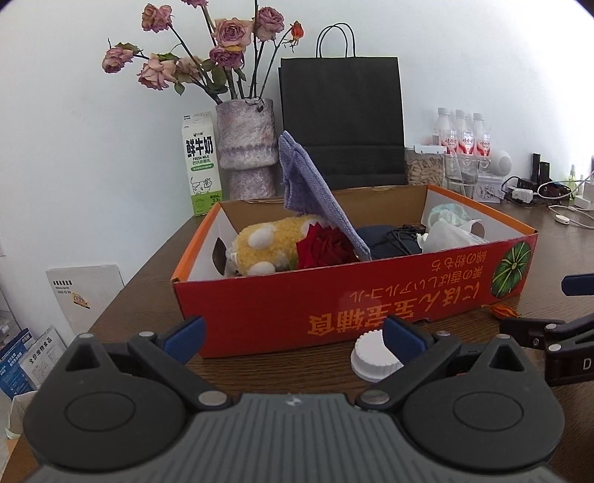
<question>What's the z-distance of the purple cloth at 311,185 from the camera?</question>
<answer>The depth is 232 mm.</answer>
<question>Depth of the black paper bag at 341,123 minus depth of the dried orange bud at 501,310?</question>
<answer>by 330 mm</answer>
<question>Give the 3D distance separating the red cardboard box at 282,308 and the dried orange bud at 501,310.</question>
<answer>Approximately 195 mm.</answer>
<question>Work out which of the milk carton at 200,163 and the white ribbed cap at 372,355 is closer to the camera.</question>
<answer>The white ribbed cap is closest.</answer>
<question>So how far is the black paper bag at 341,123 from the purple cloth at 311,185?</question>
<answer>Estimated: 366 mm.</answer>
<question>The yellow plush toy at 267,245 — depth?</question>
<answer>Estimated at 250 mm.</answer>
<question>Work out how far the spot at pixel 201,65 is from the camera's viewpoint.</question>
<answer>It's roughly 460 mm from the lens.</answer>
